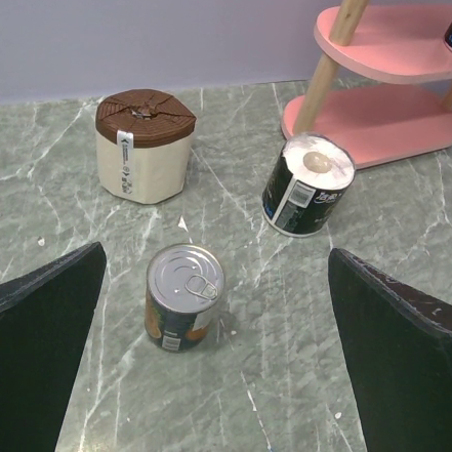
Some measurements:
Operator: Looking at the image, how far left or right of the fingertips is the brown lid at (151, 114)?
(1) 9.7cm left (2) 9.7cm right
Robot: (1)
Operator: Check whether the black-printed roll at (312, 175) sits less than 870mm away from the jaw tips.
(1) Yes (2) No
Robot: (1)
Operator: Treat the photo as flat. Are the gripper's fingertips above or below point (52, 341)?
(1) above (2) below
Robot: (1)
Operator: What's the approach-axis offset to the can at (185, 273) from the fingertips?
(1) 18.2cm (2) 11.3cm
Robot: (2)
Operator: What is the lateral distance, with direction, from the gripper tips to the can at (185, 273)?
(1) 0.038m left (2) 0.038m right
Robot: (1)
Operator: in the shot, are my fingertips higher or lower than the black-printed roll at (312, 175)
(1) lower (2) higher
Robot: (1)
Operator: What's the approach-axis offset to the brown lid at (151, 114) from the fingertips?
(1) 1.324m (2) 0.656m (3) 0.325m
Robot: (3)
